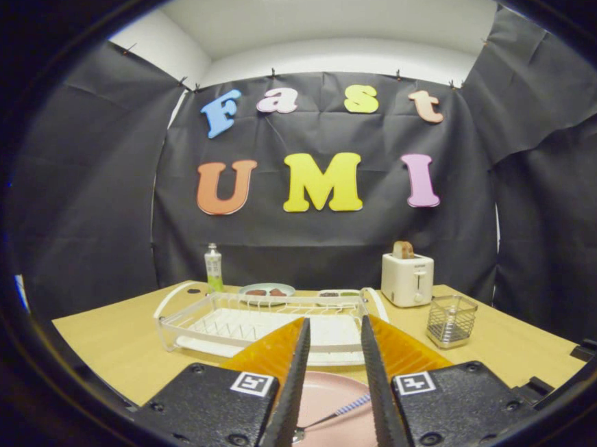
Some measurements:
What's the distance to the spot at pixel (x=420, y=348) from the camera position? 80 mm.
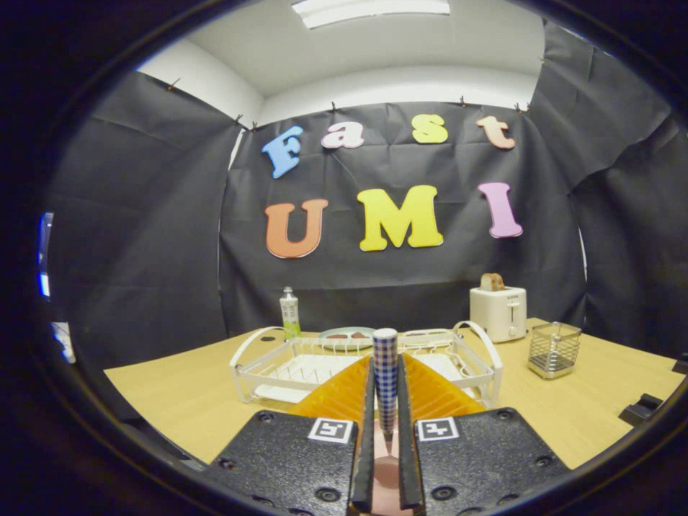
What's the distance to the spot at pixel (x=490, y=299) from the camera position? 523 mm.
